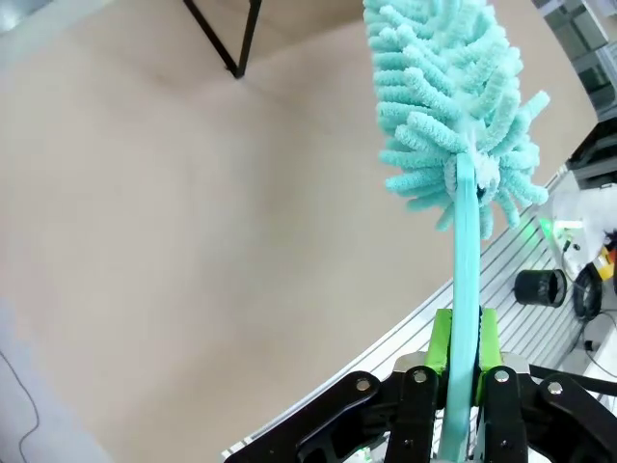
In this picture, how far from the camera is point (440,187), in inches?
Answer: Its depth is about 6.3in.
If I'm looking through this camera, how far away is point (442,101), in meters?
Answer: Approximately 0.142m.
